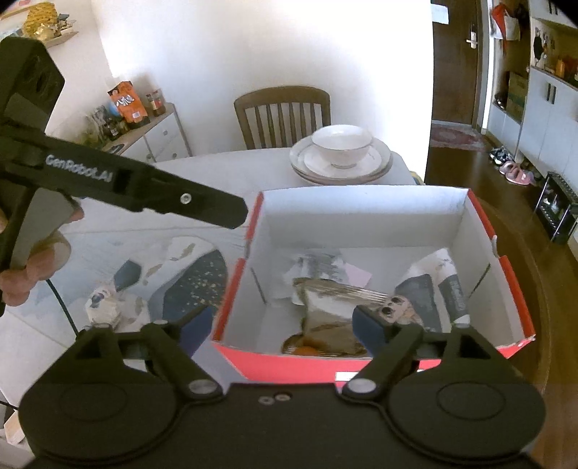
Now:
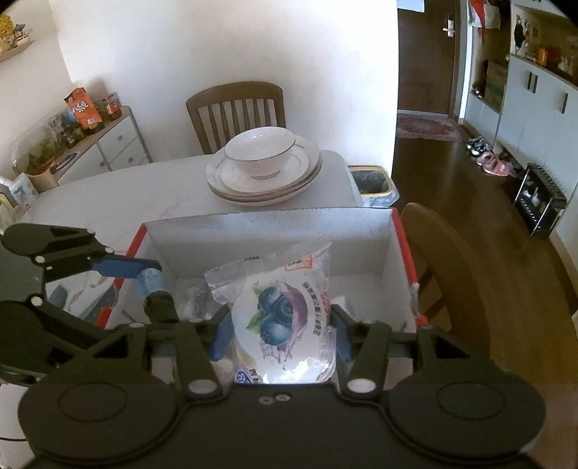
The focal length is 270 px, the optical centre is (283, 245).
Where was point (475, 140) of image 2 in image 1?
[497, 150]
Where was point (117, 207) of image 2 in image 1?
hidden
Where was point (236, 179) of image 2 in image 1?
[318, 165]
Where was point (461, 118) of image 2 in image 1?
[484, 128]
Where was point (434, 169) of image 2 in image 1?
[460, 176]
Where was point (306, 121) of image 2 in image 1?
hidden
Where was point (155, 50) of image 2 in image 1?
[203, 50]
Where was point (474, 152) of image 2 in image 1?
[497, 162]
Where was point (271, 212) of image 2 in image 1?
[381, 186]
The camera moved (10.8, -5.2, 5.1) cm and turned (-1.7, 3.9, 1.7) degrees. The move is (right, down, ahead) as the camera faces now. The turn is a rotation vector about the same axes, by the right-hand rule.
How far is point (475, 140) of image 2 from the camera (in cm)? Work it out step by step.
Match in image 1: (497, 150)
Lens distortion: too large to triangulate
Depth by eye: about 177.9 cm
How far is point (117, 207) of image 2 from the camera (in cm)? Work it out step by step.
Match in image 1: hidden, so can't triangulate
Depth by eye: about 51.7 cm
